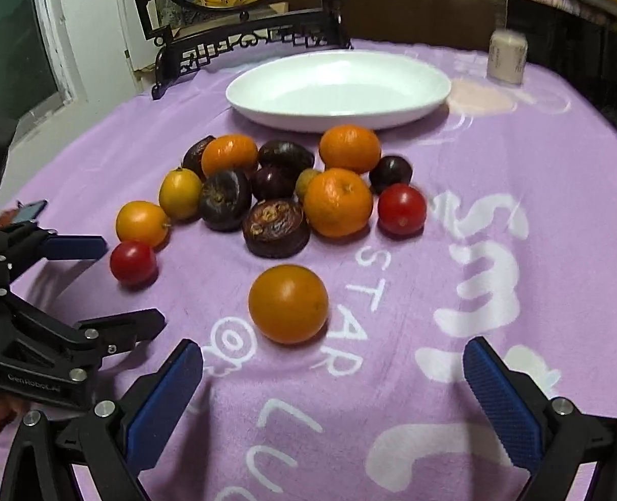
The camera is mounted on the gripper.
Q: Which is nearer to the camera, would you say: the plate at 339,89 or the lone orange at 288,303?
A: the lone orange
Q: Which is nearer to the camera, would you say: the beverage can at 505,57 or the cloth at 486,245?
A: the cloth
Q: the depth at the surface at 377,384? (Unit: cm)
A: approx. 12.4 cm
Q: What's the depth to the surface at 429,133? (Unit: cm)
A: approx. 26.8 cm
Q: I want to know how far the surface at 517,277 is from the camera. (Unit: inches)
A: approx. 5.6 in
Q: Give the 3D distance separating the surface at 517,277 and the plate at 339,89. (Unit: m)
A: approx. 0.312 m
